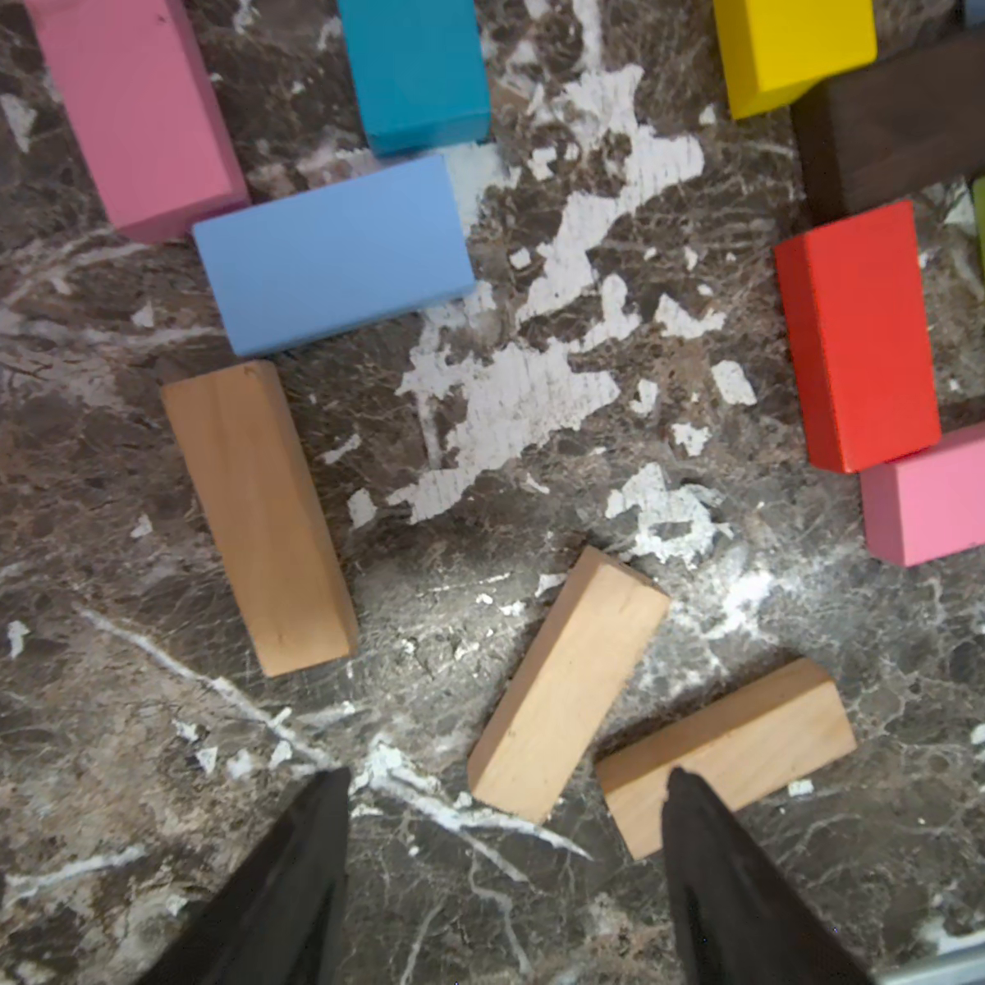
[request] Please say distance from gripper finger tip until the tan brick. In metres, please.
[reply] approx. 0.088 m
